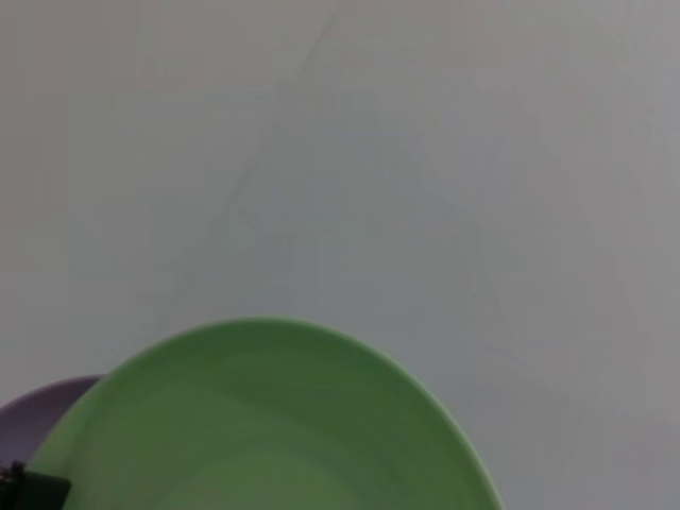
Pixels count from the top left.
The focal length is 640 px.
Let me know the depth of the point at (605, 80). Use cm.
64.0 centimetres
Please determine how far apart the point at (132, 56) and the point at (605, 80) are. Use cm.
50.5 centimetres
What's the depth of the point at (640, 88) in this frame (cm)?
63.0 centimetres
Depth-wise, which is further back, the point at (75, 43) or the point at (370, 239)?
the point at (75, 43)
depth from camera for the point at (78, 202)
Use cm.
66.8 centimetres
From this vantage point, how far off is the point at (346, 56) (cm)?
70.1 centimetres
If I drew a straight line from the point at (370, 239) to the point at (640, 88), how long would it be (cm)?
30.0 centimetres
